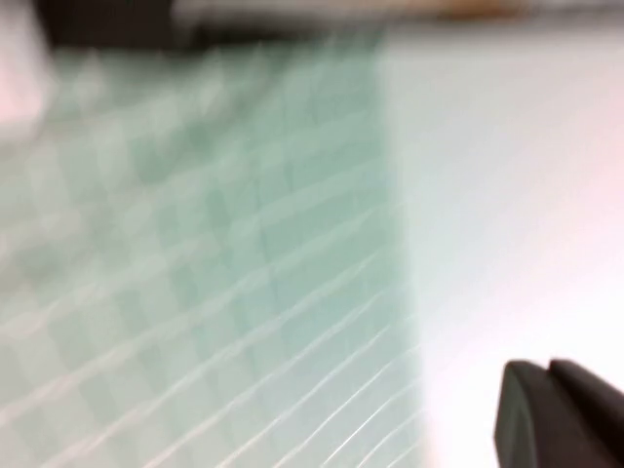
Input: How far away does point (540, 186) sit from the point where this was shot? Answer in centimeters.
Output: The depth of point (540, 186) is 44.1 centimeters.
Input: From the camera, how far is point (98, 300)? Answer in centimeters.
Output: Point (98, 300) appears at a camera distance of 34.1 centimeters.
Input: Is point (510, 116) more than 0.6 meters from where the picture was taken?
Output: No.
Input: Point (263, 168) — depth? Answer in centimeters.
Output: Point (263, 168) appears at a camera distance of 43.5 centimeters.
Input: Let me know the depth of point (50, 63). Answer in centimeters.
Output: The camera sees point (50, 63) at a depth of 29.4 centimeters.
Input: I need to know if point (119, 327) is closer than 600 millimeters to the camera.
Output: Yes.
